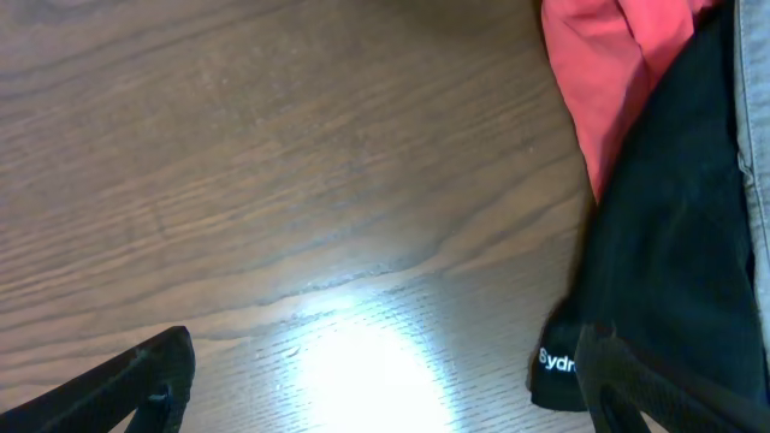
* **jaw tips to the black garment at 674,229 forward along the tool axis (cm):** 13.3
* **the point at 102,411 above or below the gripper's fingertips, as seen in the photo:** below
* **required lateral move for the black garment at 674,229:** right
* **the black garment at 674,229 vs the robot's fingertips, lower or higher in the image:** higher
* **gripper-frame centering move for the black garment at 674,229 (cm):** right by 17.1, down by 3.1
